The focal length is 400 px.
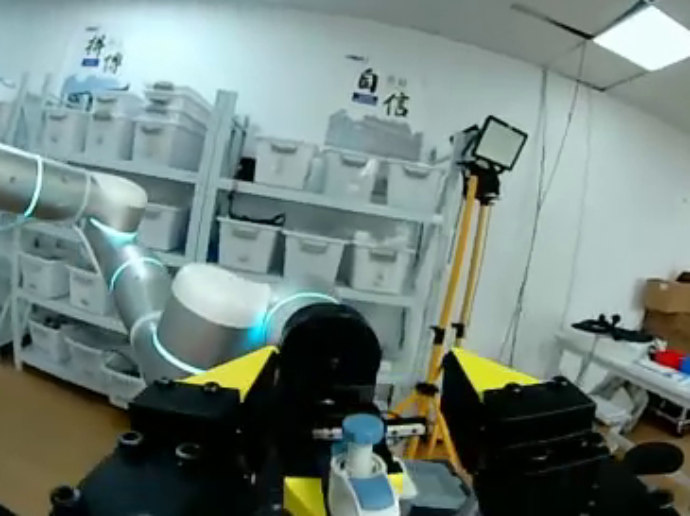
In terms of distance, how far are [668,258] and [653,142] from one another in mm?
1054

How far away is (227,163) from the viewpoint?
1.989 metres

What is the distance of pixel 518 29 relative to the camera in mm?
2012

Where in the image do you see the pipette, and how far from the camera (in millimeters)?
(352, 515), 145 millimeters

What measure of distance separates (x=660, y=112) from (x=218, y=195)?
11.712 ft

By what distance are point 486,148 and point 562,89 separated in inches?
59.56

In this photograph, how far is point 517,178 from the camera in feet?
8.157

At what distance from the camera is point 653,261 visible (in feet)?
8.900

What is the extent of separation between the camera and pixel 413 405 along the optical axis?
81.14 inches

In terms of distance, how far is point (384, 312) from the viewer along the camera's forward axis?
246.3cm

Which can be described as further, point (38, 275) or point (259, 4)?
point (259, 4)

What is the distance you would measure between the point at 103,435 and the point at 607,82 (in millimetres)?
3986

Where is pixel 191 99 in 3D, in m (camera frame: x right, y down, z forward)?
(-0.793, -0.787, 1.813)

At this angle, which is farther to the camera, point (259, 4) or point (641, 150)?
point (641, 150)

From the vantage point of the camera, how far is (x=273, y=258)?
1.862 metres

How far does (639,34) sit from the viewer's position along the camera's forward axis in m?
1.585

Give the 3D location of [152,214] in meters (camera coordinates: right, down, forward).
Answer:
(-0.969, -0.195, 1.830)

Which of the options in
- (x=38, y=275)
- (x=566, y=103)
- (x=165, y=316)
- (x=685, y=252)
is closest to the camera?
(x=165, y=316)
